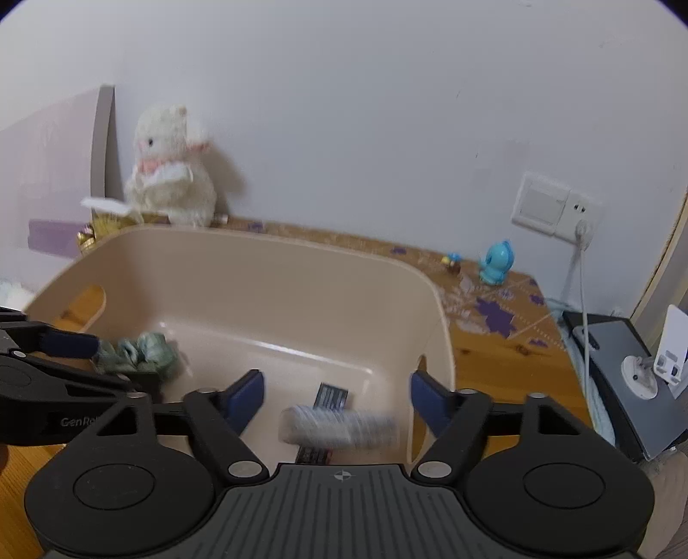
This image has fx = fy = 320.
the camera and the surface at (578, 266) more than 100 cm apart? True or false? false
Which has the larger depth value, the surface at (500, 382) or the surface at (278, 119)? the surface at (278, 119)
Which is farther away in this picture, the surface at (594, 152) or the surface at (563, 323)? the surface at (563, 323)
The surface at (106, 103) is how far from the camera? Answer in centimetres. approximately 42.7 cm
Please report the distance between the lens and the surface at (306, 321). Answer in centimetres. approximately 29.4 cm
